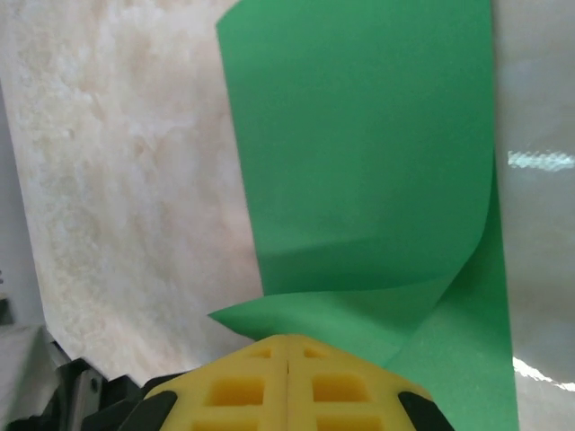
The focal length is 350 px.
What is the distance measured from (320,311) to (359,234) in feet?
0.11

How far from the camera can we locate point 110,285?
29.0 centimetres

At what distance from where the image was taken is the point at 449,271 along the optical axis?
99 mm

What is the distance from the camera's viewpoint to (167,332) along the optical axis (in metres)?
0.23

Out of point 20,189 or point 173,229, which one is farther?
point 20,189

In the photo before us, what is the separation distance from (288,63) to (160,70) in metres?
0.09

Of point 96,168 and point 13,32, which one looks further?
point 13,32

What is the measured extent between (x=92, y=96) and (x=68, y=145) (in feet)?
0.25

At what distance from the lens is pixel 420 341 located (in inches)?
4.28

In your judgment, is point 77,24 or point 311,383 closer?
point 311,383

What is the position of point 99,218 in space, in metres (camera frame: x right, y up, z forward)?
(-0.151, 0.001, 0.281)

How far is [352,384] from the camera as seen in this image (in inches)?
2.79

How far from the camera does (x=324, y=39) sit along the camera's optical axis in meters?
0.11

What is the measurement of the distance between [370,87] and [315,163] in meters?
0.03

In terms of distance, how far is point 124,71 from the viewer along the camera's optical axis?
209 mm

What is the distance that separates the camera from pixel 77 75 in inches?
10.25

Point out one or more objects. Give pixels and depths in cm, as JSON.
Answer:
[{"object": "tabletop", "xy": [117, 180], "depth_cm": 24.4}, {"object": "green paper", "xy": [359, 144], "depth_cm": 11.1}]

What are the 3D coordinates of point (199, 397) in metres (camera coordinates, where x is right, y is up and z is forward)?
(-0.016, -0.032, 0.063)
